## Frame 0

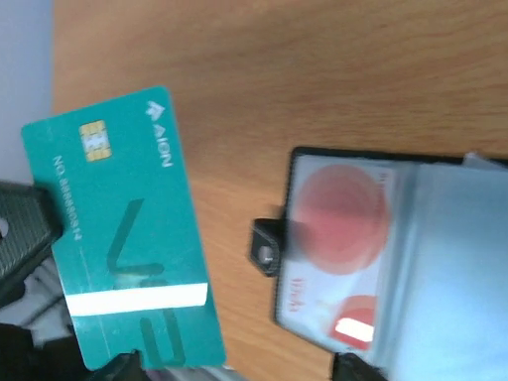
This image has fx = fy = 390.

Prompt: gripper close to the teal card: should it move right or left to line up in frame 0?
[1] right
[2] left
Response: 2

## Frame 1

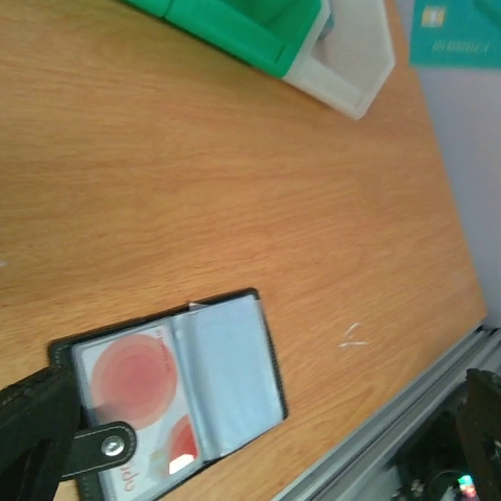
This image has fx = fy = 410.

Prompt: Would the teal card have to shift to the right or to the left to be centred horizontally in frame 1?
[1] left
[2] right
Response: 1

